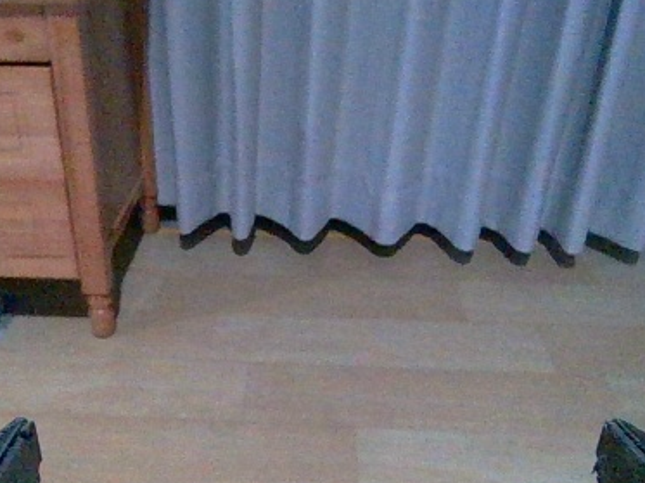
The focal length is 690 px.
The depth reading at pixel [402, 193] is 126.3 centimetres.
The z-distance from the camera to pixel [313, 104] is 118.2 centimetres.
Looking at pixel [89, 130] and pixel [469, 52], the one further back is pixel [469, 52].
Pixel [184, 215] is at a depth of 125.7 centimetres.
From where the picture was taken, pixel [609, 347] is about 107.1 centimetres away.
